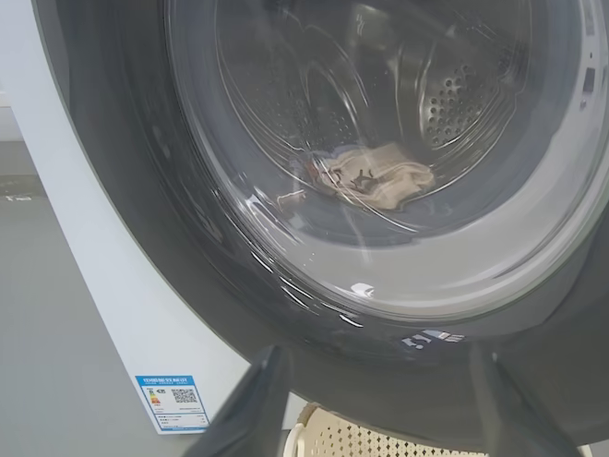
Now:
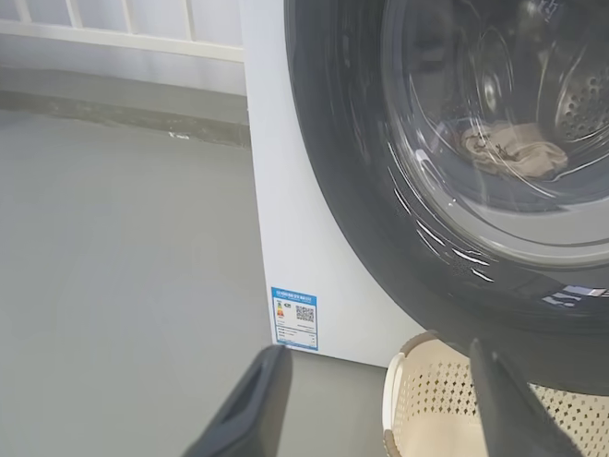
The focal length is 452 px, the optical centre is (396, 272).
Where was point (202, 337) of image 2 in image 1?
[70, 444]
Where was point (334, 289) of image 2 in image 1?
[208, 364]
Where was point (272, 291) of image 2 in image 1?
[138, 380]
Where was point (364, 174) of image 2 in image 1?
[199, 238]
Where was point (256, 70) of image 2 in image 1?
[37, 137]
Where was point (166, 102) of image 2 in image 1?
out of view
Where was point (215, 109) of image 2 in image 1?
hidden
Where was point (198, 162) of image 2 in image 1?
[47, 227]
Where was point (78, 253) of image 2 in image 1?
out of view
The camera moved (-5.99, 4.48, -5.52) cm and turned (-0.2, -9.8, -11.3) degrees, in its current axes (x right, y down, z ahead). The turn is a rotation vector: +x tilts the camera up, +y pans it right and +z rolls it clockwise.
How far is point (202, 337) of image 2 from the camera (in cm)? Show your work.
In image 1: (70, 444)
Lens distortion: too large to triangulate
Depth by eye ≈ 71.3 cm
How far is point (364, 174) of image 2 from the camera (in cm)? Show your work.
In image 1: (199, 238)
Lens distortion: small
Corrected for the turn = (199, 238) rotated by (0.2, 9.8, 11.3) degrees = (295, 210)
Disparity in x = 295 − 364 = -69 px
Pixels from centre = 295 − 396 = -101 px
Depth = (focal length × move right − pixels from centre × move ahead) ÷ disparity = (452 × (-5.99) − (-101) × (-5.52)) ÷ (-69) = (-2707.48 − 557.52) ÷ (-69) = -3265 ÷ (-69) = 47.3 cm
